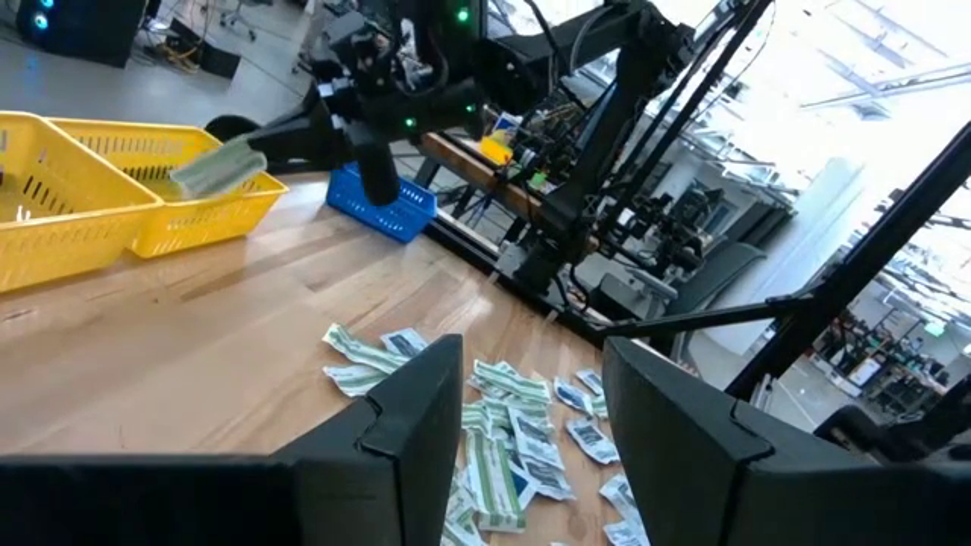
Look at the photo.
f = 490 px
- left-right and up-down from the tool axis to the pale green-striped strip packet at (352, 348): left by 12 cm, down by 14 cm
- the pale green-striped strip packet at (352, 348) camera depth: 41 cm
